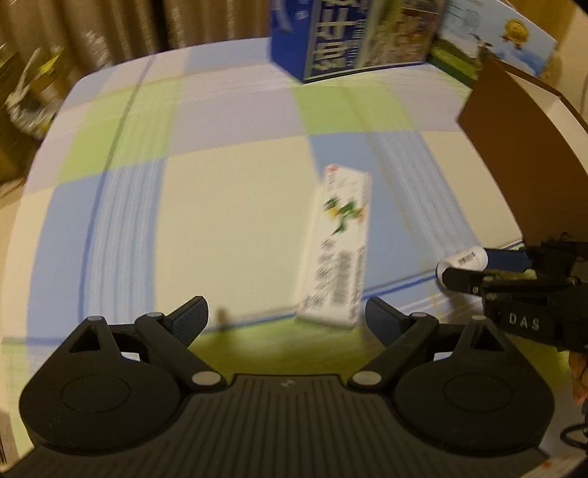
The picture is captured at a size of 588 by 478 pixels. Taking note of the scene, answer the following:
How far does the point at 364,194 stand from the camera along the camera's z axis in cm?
20.9

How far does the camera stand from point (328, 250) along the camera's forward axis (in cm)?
18.5

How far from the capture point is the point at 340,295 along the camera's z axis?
6.71 inches

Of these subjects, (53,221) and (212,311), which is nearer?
(212,311)

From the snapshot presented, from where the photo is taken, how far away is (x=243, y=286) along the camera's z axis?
0.197 metres

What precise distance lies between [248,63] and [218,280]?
32.4 centimetres

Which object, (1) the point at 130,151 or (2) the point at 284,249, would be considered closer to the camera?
(2) the point at 284,249

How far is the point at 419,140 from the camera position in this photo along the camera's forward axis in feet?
0.944

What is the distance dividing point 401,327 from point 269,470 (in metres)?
0.081

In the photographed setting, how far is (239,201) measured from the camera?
9.09 inches

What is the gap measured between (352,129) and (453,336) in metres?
0.256

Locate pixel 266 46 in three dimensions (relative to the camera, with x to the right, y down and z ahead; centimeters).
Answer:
(-3.5, -31.1, 37.8)

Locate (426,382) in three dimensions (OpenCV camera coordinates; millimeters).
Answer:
(34, 36, 54)

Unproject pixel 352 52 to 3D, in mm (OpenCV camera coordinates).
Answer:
(90, -250, 310)

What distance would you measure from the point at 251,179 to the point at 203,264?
88 mm

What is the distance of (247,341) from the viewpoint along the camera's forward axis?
0.586 ft

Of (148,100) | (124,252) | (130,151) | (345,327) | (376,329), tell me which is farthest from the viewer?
(148,100)

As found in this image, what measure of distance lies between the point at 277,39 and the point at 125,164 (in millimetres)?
255

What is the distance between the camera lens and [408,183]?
25.3 centimetres

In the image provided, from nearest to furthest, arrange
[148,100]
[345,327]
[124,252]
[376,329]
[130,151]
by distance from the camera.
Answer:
[376,329], [345,327], [124,252], [130,151], [148,100]

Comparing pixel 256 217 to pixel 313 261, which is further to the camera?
pixel 256 217

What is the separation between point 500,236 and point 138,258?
0.354 metres

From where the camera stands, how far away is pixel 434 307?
0.196 meters
